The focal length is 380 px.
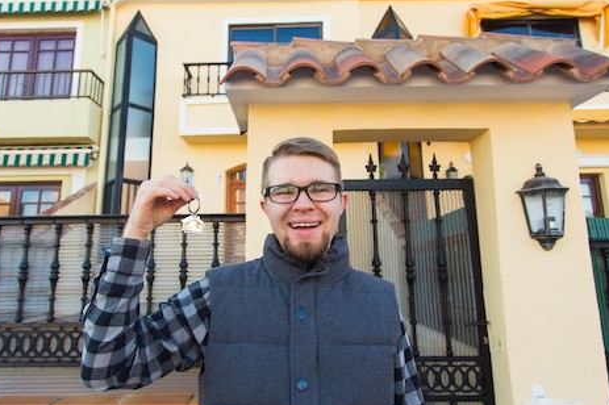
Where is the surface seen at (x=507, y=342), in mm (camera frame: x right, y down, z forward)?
(1355, 936, 2619)

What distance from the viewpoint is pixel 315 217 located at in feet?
4.72

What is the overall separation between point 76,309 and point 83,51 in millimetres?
7689

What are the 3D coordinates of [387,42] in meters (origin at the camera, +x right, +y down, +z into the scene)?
(0.64, -1.25, 2.91)

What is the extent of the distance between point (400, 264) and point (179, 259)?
6.66 ft

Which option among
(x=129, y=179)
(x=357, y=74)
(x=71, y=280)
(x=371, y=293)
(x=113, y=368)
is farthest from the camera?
(x=129, y=179)

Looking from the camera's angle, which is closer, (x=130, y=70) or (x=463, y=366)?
(x=463, y=366)

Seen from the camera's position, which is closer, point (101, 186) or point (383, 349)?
point (383, 349)

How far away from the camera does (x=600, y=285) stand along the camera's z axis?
10.7 feet

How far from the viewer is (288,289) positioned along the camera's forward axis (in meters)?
1.47

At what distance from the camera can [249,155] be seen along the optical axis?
8.71 feet

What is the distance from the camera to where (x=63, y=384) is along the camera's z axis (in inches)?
125

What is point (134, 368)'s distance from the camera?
1304 mm

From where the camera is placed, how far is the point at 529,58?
2.53 m

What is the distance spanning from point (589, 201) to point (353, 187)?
828cm

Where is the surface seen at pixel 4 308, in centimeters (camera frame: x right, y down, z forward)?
(-264, 93, 325)

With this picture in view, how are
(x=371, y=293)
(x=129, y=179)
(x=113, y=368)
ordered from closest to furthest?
(x=113, y=368)
(x=371, y=293)
(x=129, y=179)

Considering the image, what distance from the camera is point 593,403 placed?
259cm

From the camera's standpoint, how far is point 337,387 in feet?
4.44

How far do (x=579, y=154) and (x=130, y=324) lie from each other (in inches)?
394

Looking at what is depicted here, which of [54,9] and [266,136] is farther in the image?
[54,9]

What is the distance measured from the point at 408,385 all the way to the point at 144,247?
120 centimetres

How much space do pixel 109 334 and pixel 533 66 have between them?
279 centimetres
